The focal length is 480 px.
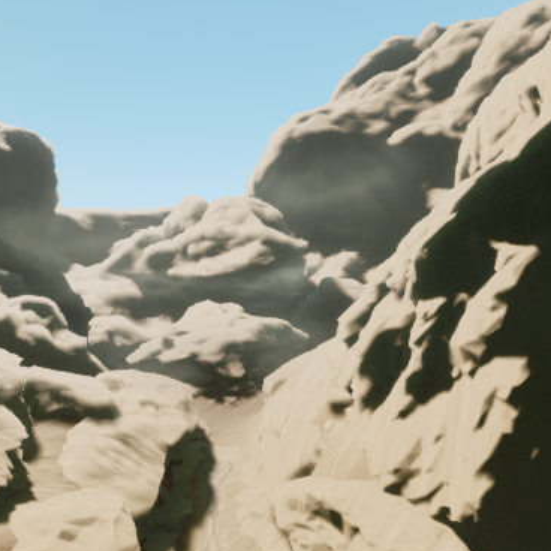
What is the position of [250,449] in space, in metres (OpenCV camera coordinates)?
(-1.73, 12.07, 31.76)

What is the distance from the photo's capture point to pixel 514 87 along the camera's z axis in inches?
1275

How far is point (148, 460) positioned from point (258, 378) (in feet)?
72.5

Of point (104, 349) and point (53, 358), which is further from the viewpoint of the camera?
point (104, 349)

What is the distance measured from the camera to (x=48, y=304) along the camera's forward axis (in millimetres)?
39164

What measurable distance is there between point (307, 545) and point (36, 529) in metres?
10.2

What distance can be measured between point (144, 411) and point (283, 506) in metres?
12.9

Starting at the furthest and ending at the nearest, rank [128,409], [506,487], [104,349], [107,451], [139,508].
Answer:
[104,349]
[128,409]
[107,451]
[139,508]
[506,487]

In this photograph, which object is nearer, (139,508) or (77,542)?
(77,542)

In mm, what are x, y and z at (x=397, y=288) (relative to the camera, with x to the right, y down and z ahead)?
(5590, 721, 22469)

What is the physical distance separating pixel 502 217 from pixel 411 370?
667cm

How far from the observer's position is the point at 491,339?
1510 cm

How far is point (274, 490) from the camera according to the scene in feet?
75.8

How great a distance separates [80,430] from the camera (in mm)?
25036

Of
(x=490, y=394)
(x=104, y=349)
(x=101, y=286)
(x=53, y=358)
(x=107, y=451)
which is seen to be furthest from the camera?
(x=101, y=286)

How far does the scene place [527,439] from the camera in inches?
531

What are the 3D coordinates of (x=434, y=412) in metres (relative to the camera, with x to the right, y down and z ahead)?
(5.89, 5.18, 17.69)

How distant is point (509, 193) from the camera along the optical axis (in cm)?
1624

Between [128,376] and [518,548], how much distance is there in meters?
26.6

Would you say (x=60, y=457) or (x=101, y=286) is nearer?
(x=60, y=457)

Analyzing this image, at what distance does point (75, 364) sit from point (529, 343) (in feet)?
107

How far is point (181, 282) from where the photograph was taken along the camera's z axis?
257ft

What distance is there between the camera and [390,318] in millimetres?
22384
